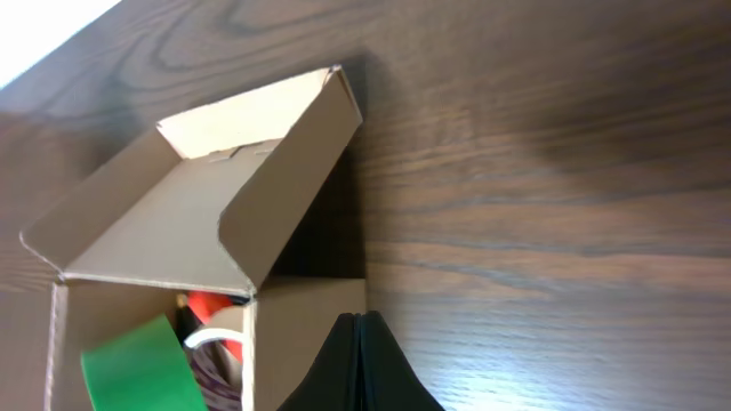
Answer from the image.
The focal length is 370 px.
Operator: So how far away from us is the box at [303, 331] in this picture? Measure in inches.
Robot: 6.9
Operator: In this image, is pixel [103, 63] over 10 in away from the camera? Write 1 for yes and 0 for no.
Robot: 1
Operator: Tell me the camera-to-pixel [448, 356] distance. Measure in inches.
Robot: 8.4
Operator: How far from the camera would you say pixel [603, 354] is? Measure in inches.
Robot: 6.9
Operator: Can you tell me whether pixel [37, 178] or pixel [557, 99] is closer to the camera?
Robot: pixel [557, 99]
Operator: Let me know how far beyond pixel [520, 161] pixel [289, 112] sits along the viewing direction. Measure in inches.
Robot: 1.8
